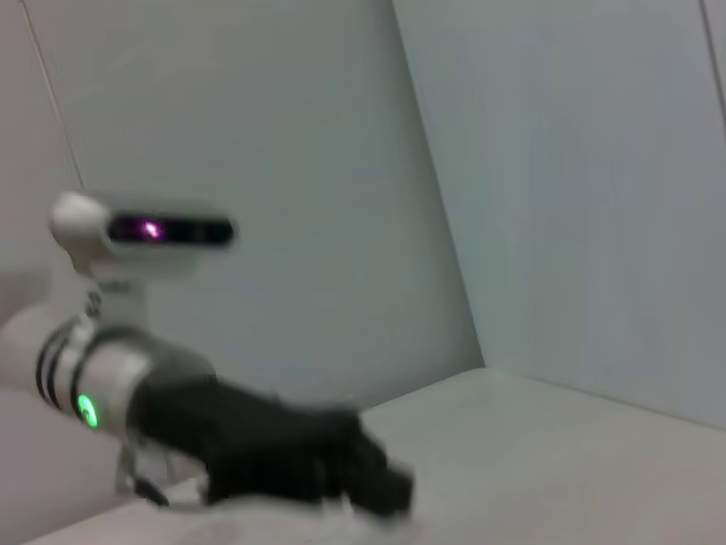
- the point at (583, 342) depth: 714 millimeters
- camera-to-point at (607, 403) distance: 704 millimeters
- the point at (346, 523) observed depth: 609 millimeters
- the point at (570, 80) camera range: 623 millimeters
- larger camera distance the point at (521, 540) or the point at (71, 67): The point at (71, 67)
